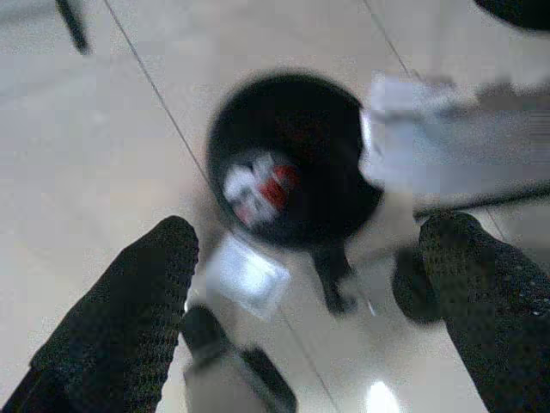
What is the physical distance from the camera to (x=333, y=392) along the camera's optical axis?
66.5 centimetres

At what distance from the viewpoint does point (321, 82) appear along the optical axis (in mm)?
473

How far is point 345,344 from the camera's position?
2.258ft

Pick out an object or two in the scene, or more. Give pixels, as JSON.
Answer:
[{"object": "small clear square plastic tray", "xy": [248, 276]}]

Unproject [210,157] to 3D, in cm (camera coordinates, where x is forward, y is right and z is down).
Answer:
(43.7, -8.3, -6.1)

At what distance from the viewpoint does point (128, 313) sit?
0.207 ft

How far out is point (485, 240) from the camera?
0.08 metres

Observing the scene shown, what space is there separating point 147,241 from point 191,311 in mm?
569

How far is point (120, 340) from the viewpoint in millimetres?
60

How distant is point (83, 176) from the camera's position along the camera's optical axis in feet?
2.01

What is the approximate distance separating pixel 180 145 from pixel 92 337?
63.9 cm

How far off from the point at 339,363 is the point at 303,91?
0.51 metres

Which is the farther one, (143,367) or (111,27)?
(111,27)

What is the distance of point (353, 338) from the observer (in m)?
0.69

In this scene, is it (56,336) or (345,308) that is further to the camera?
(345,308)

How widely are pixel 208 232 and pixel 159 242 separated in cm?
58.3

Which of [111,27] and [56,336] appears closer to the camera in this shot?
[56,336]

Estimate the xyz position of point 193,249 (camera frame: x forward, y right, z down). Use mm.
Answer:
(97, -23, 12)
